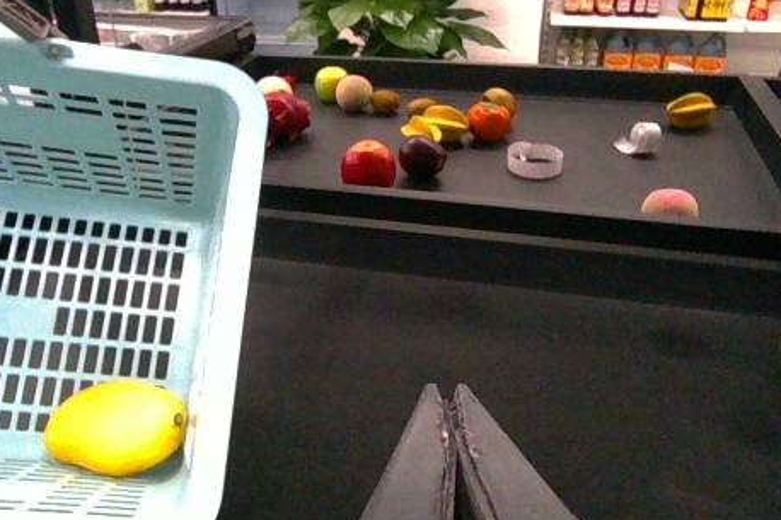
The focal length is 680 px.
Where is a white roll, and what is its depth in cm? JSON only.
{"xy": [532, 159], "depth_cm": 123.4}
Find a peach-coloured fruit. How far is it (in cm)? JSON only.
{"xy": [671, 200], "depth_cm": 102.1}
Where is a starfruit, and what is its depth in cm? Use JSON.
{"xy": [691, 108], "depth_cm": 135.7}
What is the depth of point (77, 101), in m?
0.427
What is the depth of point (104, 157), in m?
0.493
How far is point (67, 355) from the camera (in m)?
0.535
